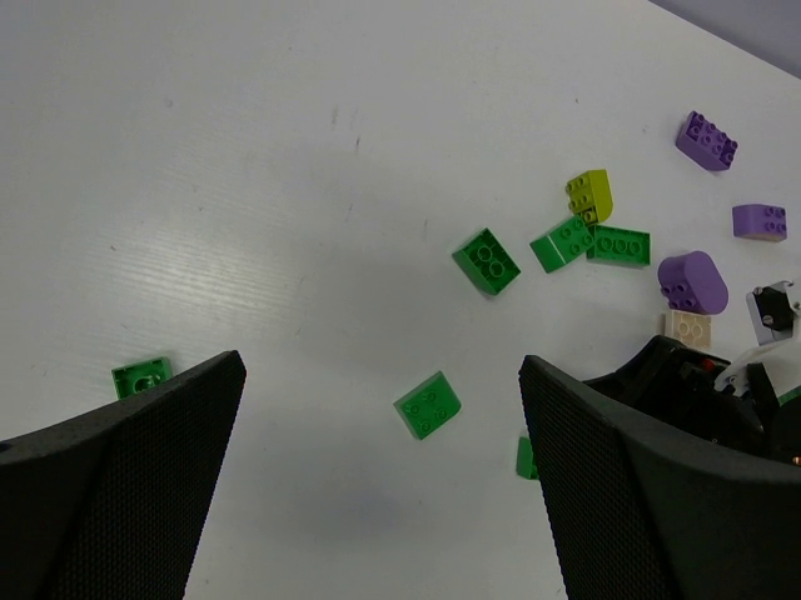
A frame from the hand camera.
Which is closer to the robot gripper's fingertips: the bright green lego at x=482, y=256, or the partly hidden green brick at x=138, y=378?
the partly hidden green brick
Does the purple rounded brick at x=693, y=286 have to be shifted right or left in the frame to come in line with the gripper?
left
